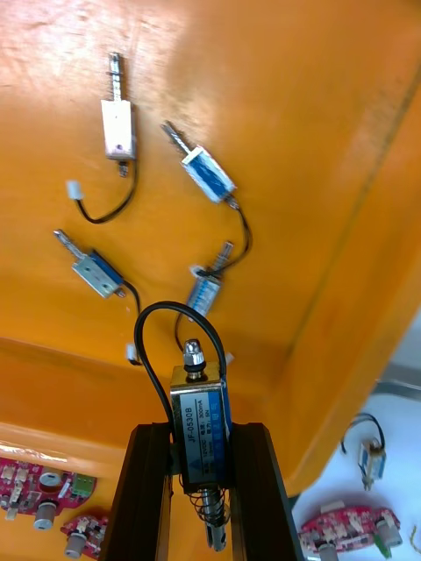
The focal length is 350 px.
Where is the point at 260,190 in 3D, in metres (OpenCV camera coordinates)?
(0.036, -0.050, 0.212)

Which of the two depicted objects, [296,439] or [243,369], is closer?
[296,439]

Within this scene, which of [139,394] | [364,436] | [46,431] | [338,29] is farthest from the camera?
[364,436]

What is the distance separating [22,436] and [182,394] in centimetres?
16.3

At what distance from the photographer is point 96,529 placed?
312 millimetres

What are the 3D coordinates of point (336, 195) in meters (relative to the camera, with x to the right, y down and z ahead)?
(0.084, -0.047, 0.214)

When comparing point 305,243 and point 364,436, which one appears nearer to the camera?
point 305,243

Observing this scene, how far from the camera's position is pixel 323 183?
0.211 m

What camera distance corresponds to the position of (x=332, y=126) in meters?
0.198

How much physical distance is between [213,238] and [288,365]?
0.114 metres

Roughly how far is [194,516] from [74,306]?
0.768 ft

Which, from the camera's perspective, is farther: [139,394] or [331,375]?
[139,394]

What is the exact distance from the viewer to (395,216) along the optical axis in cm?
18.8

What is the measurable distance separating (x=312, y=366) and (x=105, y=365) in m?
0.152

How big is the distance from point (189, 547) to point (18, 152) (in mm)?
384

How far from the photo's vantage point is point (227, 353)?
25.7cm

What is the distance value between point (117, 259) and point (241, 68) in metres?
0.136

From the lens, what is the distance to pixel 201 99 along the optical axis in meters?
0.192

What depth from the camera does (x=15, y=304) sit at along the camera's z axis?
24.6 centimetres

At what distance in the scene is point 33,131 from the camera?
198 millimetres

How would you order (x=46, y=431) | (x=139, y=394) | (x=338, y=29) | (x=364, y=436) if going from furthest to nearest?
1. (x=364, y=436)
2. (x=139, y=394)
3. (x=46, y=431)
4. (x=338, y=29)

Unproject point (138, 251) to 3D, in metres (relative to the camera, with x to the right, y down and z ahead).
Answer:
(-0.042, -0.014, 0.227)

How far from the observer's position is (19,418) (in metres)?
0.208
